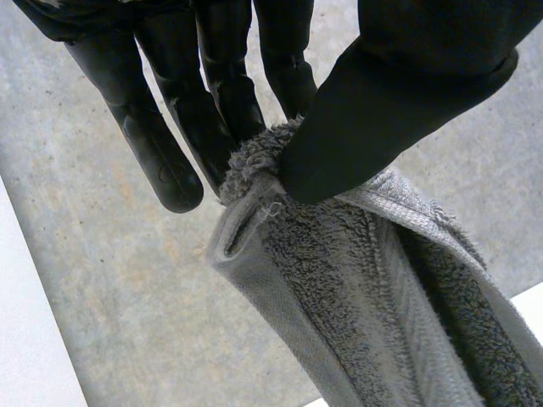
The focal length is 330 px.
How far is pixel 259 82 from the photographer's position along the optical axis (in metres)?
0.793

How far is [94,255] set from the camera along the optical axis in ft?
2.302

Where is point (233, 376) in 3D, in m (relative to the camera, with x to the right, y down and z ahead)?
(-0.084, 0.371, 0.724)

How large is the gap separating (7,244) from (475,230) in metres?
1.036

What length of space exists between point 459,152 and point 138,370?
0.916m

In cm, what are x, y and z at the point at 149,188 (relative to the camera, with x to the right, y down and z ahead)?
(-26.8, -3.9, 72.8)

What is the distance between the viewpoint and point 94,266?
2.297 feet

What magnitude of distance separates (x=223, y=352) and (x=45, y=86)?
2.278 feet

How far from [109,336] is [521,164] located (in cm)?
108.8

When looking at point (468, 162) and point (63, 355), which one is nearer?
point (63, 355)

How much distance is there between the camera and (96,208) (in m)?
0.710

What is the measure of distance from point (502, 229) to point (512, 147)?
0.220m

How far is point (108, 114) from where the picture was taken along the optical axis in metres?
0.730

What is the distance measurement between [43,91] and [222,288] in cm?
57.8

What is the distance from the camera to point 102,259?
0.703 metres

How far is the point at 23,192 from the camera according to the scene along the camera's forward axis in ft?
2.267

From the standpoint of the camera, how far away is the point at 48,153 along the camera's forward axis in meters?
0.704

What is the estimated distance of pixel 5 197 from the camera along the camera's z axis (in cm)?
67.3

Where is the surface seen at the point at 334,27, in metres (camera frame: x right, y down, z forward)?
(0.156, -0.448, 0.828)
